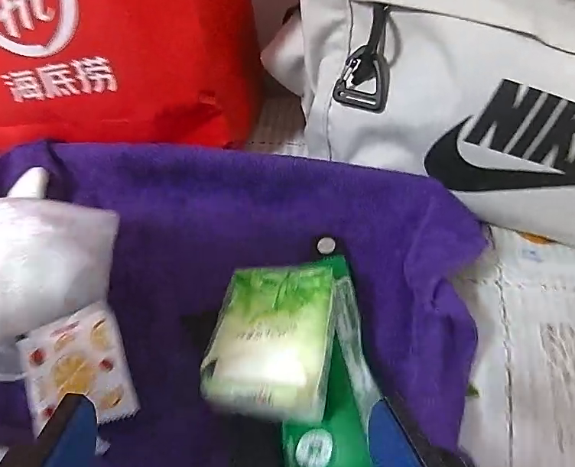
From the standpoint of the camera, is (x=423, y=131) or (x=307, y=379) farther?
(x=423, y=131)

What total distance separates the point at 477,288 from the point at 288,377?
0.14m

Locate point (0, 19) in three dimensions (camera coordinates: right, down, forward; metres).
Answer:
(-0.186, -0.151, 0.250)

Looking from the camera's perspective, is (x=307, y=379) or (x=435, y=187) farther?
(x=435, y=187)

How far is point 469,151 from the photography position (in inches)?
10.00

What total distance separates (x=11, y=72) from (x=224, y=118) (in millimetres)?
163

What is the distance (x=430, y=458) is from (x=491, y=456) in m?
0.15

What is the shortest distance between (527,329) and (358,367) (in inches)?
4.26

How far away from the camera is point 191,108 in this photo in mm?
298

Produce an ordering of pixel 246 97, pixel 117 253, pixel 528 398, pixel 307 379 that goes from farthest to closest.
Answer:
pixel 246 97 > pixel 117 253 > pixel 528 398 > pixel 307 379

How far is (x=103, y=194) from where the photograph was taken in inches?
12.75

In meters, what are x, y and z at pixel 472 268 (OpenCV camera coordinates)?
(0.114, 0.019, 0.271)

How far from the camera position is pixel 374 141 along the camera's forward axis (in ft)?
0.92

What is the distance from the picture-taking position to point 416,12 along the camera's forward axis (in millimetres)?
238

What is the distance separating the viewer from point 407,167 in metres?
0.28

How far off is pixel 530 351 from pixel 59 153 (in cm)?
34.7

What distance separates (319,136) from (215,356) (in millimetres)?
160

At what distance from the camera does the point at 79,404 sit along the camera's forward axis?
0.327 ft

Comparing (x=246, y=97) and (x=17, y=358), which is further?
(x=246, y=97)

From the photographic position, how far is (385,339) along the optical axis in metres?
0.24

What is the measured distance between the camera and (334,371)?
0.725 feet

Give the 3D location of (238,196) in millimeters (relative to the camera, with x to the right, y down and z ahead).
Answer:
(-32, -24, 308)

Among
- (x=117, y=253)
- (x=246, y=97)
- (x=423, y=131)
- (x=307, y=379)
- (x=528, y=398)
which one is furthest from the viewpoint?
(x=246, y=97)
